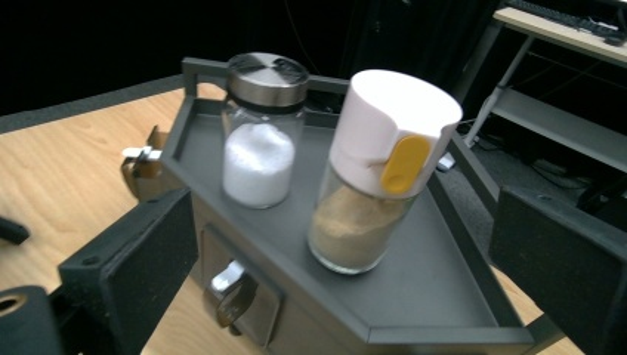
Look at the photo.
1. Looking at this photo, is the metal lid seen at (266, 79) or the white lid seen at (401, 114) farther from where the picture was taken?
metal lid
2. Would a ruler show the white lid seen at (401, 114) as wider than 0.031m?
yes
